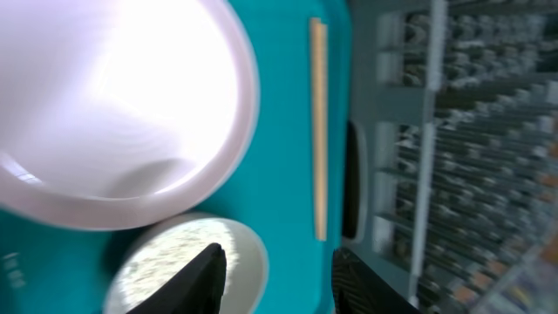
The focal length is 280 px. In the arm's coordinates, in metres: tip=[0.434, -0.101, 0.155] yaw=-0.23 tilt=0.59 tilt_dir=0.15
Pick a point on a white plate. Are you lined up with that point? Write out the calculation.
White plate: at (131, 84)
Where the gripper would land: (174, 158)
Error right in the image ~ -0.026 m
Error up in the image ~ 0.057 m
Image right, in the arm's axes = (cos(yaw), sin(yaw)) = (cos(-0.23), sin(-0.23)) = (0.974, -0.228)
Image up, in the arm's axes = (-sin(yaw), cos(yaw)) = (0.228, 0.974)
Move = error right * image right + error up * image up = -0.026 * (0.974, -0.228) + 0.057 * (0.228, 0.974) = (-0.012, 0.061) m
Goal = tip + move = (0.434, -0.101) + (-0.012, 0.061) = (0.422, -0.040) m
Length of the move = sqrt((-0.012)**2 + 0.061**2) = 0.062 m
Lined up (within 0.02 m)? 0.062 >= 0.02, so no
